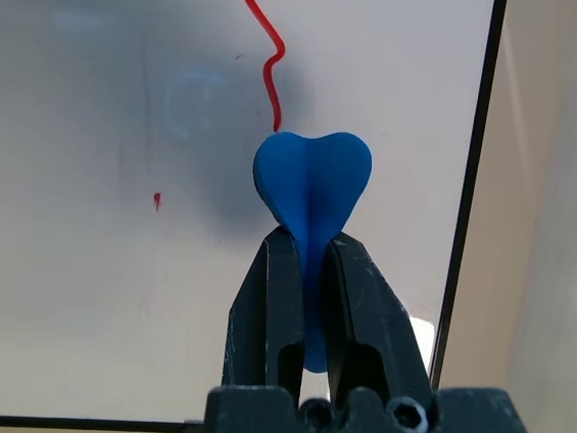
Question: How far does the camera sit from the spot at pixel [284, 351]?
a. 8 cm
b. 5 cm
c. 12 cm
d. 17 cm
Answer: a. 8 cm

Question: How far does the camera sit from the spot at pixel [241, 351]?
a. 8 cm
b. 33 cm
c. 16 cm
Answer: a. 8 cm

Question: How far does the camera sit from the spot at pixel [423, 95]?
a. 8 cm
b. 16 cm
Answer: b. 16 cm

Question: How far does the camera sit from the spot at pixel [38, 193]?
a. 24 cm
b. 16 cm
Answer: b. 16 cm

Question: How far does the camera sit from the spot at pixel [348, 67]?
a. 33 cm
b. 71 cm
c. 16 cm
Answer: c. 16 cm

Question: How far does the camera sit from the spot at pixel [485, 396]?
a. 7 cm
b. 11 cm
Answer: a. 7 cm

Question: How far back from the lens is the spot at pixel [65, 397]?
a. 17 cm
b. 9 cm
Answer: a. 17 cm

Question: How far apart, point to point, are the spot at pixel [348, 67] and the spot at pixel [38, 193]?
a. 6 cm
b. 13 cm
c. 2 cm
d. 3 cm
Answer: b. 13 cm

